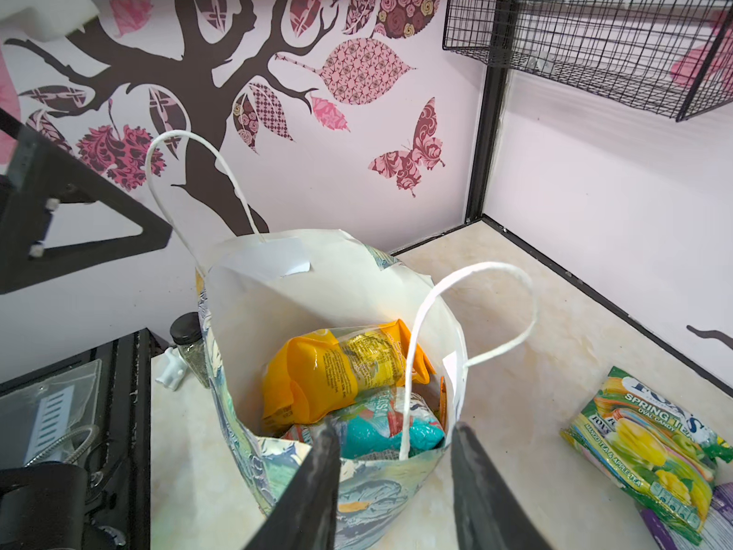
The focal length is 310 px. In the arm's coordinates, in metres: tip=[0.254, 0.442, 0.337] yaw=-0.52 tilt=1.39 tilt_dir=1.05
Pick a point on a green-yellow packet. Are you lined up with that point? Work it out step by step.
Green-yellow packet: at (650, 446)
Spot straight below the gripper: below the image
Error right in the image: about 0.294 m
Error up in the image: about 0.118 m
Image right, in the arm's axes = (cos(yaw), sin(yaw)) = (cos(-0.52), sin(-0.52)) = (0.868, -0.497)
Image up, in the arm's axes = (-sin(yaw), cos(yaw)) = (0.497, 0.868)
Move = error right * image right + error up * image up = 0.294 * (0.868, -0.497) + 0.118 * (0.497, 0.868) = (0.314, -0.044) m
Goal = tip + move = (0.254, 0.442) + (0.314, -0.044) = (0.568, 0.398) m
Distance to move = sqrt(0.314^2 + (-0.044)^2) = 0.317 m
Lined up (within 0.02 m)? 0.317 >= 0.02, so no
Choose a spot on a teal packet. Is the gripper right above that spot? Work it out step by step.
Teal packet: at (384, 428)
Spot straight below the gripper: below the image
Error right in the image: about -0.006 m
Error up in the image: about 0.066 m
Image right, in the arm's axes = (cos(yaw), sin(yaw)) = (cos(-0.52), sin(-0.52)) = (0.868, -0.497)
Image up, in the arm's axes = (-sin(yaw), cos(yaw)) = (0.497, 0.868)
Move = error right * image right + error up * image up = -0.006 * (0.868, -0.497) + 0.066 * (0.497, 0.868) = (0.028, 0.060) m
Goal = tip + move = (0.254, 0.442) + (0.028, 0.060) = (0.282, 0.502) m
Distance to move = sqrt(0.028^2 + 0.060^2) = 0.066 m
Lined up (within 0.02 m)? 0.066 >= 0.02, so no
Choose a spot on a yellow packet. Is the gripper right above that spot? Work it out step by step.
Yellow packet: at (332, 374)
Spot straight below the gripper: below the image
Error right in the image: about -0.050 m
Error up in the image: about 0.116 m
Image right, in the arm's axes = (cos(yaw), sin(yaw)) = (cos(-0.52), sin(-0.52)) = (0.868, -0.497)
Image up, in the arm's axes = (-sin(yaw), cos(yaw)) = (0.497, 0.868)
Move = error right * image right + error up * image up = -0.050 * (0.868, -0.497) + 0.116 * (0.497, 0.868) = (0.014, 0.126) m
Goal = tip + move = (0.254, 0.442) + (0.014, 0.126) = (0.268, 0.568) m
Distance to move = sqrt(0.014^2 + 0.126^2) = 0.127 m
Lined up (within 0.02 m)? 0.127 >= 0.02, so no
